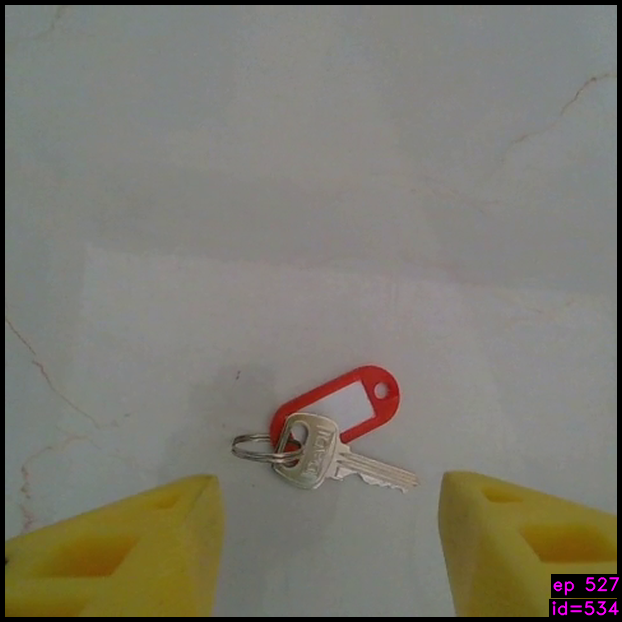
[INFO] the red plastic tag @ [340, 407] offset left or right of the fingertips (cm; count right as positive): 0.5
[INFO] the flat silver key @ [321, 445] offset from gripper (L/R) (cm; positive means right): -0.2
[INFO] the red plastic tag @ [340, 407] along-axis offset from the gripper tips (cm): 7.6
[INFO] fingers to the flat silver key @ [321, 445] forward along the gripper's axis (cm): 6.7
